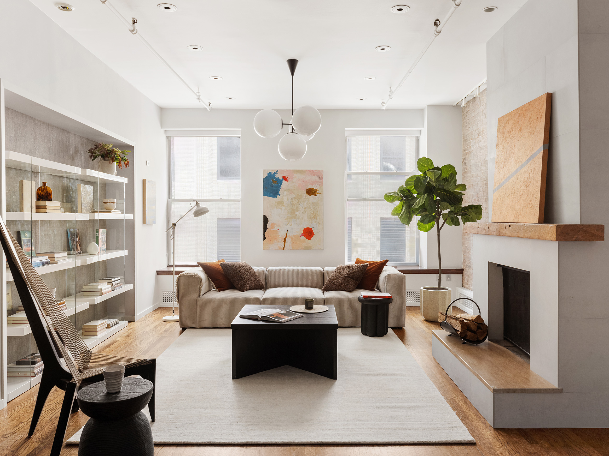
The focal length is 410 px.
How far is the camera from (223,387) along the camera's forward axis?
3010mm

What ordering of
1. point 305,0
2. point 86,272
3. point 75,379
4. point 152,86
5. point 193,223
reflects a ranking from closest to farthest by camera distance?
point 75,379 < point 305,0 < point 86,272 < point 152,86 < point 193,223

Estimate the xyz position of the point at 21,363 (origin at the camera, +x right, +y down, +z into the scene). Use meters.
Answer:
(-2.08, 1.00, 3.09)

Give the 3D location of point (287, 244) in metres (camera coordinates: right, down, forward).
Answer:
(-0.25, 0.24, 6.02)

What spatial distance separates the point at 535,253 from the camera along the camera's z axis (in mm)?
2566

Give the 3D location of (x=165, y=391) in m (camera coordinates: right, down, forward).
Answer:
(-0.99, 1.17, 2.96)

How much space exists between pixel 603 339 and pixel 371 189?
164 inches

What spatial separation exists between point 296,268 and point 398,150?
8.14ft

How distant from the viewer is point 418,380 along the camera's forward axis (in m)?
3.10

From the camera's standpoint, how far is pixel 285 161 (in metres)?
6.06

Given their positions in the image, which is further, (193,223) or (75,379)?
(193,223)

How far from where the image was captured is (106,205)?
4.37 m

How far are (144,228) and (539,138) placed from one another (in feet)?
15.4

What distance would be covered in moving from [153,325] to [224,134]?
9.87ft

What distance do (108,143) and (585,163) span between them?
4.61 meters

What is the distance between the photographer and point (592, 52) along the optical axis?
2286 millimetres

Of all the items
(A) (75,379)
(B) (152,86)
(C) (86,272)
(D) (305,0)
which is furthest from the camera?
(B) (152,86)

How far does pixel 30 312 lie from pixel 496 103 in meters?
3.62

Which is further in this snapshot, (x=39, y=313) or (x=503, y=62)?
(x=503, y=62)

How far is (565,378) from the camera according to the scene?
91.6 inches

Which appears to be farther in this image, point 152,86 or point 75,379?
point 152,86

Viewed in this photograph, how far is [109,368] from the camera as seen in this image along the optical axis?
1.88 meters

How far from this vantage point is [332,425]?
240cm
